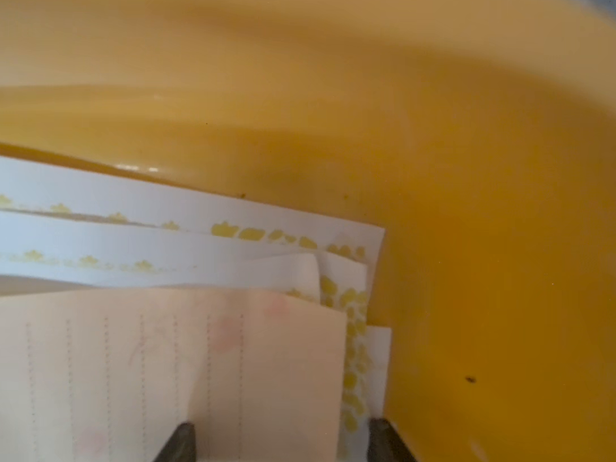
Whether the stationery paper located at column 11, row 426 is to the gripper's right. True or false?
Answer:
false
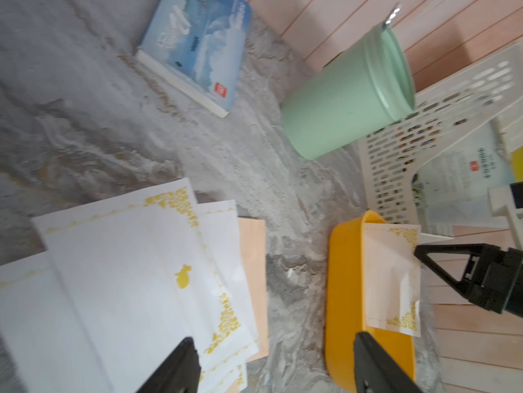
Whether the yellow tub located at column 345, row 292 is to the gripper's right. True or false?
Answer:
true
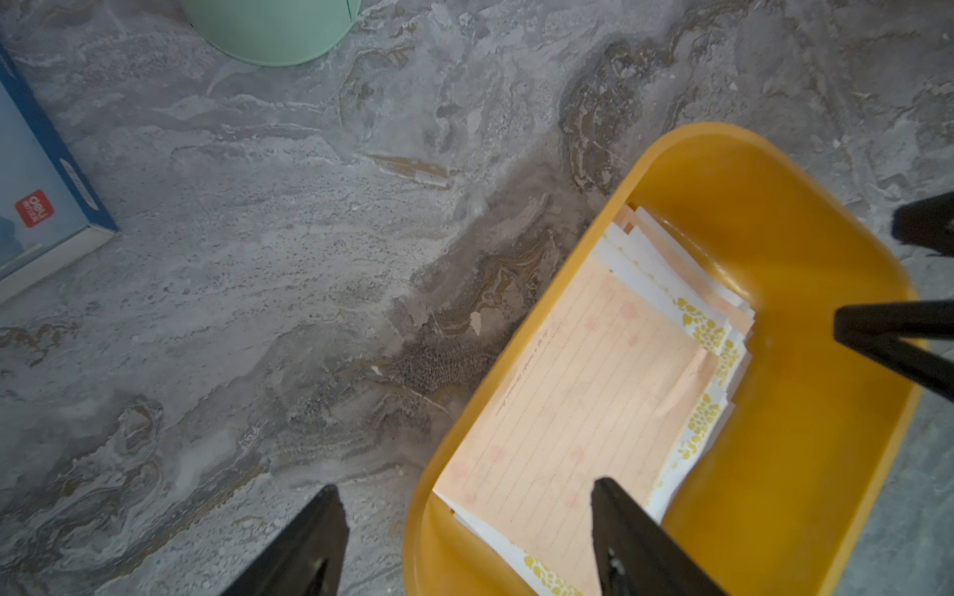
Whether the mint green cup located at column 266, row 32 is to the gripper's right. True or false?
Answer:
false
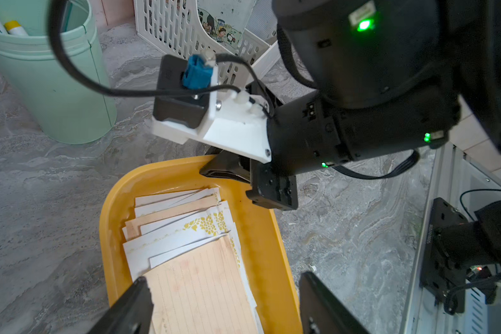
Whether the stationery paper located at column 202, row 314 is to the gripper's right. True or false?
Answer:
false
